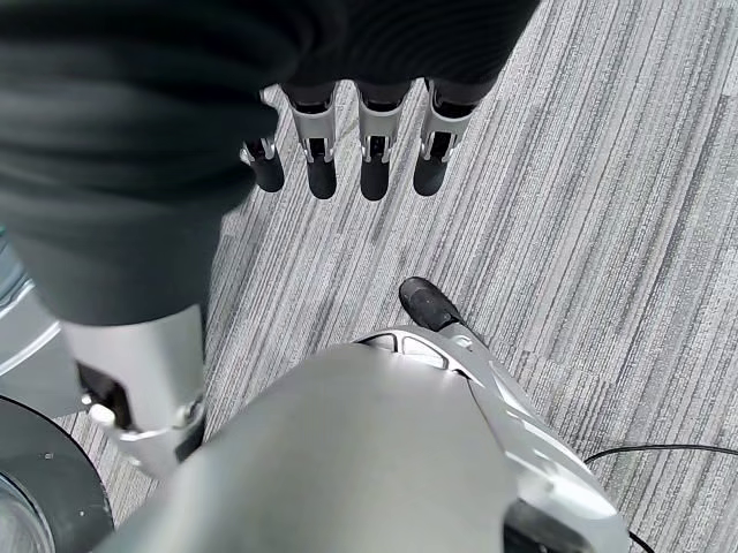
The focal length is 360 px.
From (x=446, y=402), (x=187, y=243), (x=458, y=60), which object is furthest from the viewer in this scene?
(x=446, y=402)

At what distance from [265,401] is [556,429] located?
0.586 m

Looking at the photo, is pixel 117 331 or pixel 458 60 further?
pixel 458 60

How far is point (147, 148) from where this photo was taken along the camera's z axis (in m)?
0.050

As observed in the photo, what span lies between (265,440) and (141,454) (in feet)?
0.084

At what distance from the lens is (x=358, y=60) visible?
7.9cm

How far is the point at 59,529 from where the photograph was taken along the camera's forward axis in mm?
466

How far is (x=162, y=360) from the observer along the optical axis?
0.068 metres

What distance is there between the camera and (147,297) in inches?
2.39

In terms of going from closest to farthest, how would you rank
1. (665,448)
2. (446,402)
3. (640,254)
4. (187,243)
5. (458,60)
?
(187,243) → (458,60) → (446,402) → (665,448) → (640,254)

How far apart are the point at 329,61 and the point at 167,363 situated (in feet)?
0.230

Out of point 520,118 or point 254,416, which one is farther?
point 520,118

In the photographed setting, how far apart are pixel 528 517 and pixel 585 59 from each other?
28.94 inches

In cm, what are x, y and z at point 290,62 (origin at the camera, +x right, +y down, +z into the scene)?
(-1.1, -4.1, 6.5)

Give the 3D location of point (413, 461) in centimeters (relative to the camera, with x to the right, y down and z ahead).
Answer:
(1.5, 4.0, 8.7)

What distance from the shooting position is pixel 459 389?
13.1 cm

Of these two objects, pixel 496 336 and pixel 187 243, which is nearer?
pixel 187 243

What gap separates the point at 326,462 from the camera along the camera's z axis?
0.261 ft

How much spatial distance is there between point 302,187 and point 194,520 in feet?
2.217

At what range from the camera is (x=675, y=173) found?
53.9 cm

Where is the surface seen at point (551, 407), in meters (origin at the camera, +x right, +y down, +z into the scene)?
(0.304, 0.171, 0.553)

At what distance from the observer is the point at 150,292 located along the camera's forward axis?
0.061 m

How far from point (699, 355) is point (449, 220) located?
40.1cm
